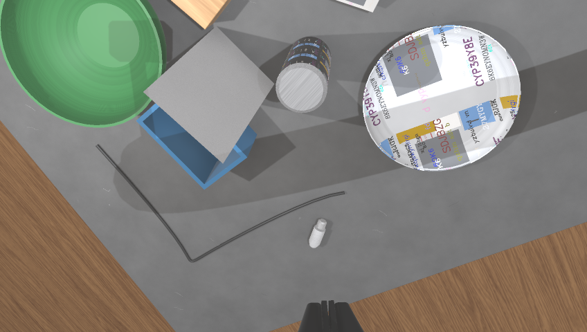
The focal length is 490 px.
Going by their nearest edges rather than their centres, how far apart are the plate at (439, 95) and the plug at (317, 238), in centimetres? 14
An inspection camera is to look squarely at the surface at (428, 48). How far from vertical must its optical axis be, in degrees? 1
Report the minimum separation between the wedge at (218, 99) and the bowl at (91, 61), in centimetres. 2
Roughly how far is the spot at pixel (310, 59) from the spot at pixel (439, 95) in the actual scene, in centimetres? 20
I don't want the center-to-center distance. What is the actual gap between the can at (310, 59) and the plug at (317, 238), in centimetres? 21
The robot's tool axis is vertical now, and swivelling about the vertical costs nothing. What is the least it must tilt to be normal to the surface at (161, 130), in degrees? 90
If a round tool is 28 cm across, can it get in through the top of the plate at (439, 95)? no
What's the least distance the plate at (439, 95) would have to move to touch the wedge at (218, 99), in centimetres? 12
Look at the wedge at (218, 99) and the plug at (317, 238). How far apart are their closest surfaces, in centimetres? 19
